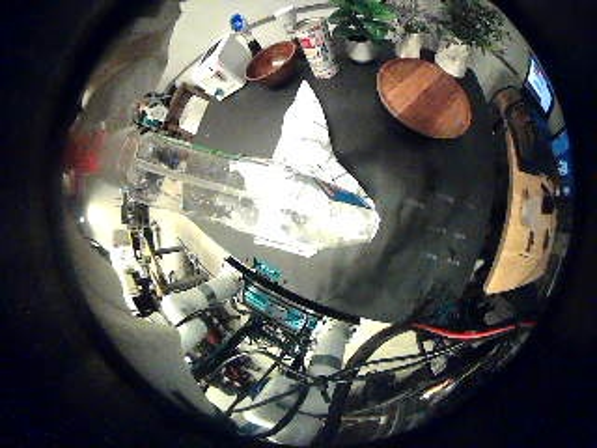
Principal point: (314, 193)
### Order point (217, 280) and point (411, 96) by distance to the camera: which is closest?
point (411, 96)

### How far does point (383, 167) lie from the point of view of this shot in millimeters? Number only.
295

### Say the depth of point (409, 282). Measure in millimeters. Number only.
252

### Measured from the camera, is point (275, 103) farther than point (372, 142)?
yes

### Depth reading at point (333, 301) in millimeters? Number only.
299

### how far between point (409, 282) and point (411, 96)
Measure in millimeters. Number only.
438

